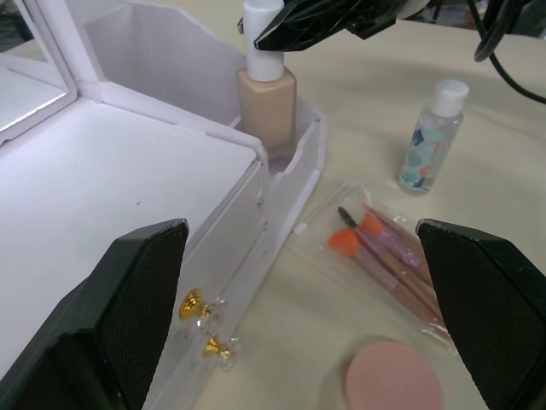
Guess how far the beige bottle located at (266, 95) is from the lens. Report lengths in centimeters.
~22.4 cm
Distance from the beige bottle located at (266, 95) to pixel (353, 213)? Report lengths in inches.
~5.0 in
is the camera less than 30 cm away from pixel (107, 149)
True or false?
True
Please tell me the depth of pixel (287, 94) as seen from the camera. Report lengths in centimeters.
~23.2 cm
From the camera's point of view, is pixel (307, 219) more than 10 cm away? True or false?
True
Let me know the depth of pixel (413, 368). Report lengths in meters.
~0.200 m
